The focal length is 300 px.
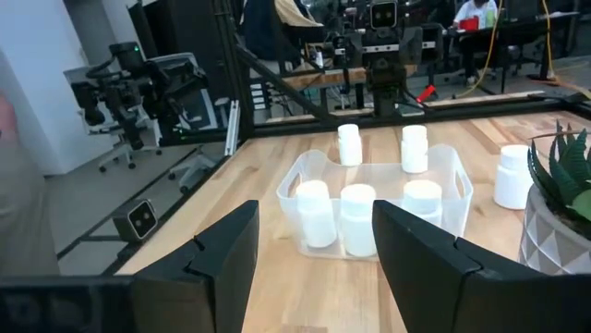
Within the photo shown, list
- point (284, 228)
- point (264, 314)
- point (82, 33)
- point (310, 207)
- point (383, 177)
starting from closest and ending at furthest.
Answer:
point (264, 314), point (310, 207), point (284, 228), point (383, 177), point (82, 33)

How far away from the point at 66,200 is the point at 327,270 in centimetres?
322.4

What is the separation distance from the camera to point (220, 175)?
61.3cm

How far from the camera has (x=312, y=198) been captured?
32.2 centimetres

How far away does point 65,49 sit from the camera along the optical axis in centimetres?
316.3

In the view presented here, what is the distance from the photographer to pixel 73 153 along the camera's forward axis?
327.5cm

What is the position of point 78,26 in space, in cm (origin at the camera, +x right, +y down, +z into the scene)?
(-246.1, -159.4, 337.2)

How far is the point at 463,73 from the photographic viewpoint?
3.558 meters

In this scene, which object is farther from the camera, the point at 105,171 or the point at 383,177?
the point at 105,171

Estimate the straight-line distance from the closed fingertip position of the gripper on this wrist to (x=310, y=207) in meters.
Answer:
0.217

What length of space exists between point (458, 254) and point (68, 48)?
165.14 inches

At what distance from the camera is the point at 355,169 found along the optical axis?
531mm

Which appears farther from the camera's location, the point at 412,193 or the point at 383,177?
the point at 383,177

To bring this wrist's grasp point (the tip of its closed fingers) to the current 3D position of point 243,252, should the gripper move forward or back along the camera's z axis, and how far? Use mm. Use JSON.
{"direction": "back", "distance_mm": 26}

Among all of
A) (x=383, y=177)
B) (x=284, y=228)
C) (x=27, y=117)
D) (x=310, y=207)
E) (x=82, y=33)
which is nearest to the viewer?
(x=310, y=207)

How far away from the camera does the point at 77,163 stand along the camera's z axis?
10.864 ft

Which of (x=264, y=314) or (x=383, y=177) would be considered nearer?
(x=264, y=314)

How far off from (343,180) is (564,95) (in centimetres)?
55.3

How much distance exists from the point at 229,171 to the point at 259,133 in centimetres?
20.9

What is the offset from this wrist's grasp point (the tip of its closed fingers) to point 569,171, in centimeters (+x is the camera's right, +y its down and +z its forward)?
(13.9, -1.6, 5.3)

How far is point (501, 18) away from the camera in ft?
11.006

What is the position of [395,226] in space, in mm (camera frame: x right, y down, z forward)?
(29, 17, 86)

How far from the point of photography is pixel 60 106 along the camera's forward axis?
314.0 cm

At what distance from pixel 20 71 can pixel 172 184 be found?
1883mm

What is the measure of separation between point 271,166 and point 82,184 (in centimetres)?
321.7

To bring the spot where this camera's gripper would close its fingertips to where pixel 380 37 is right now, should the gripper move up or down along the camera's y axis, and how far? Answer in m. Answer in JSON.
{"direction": "up", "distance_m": 0.244}

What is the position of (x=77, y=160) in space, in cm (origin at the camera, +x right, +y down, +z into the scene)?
(-242.6, -7.4, 331.5)
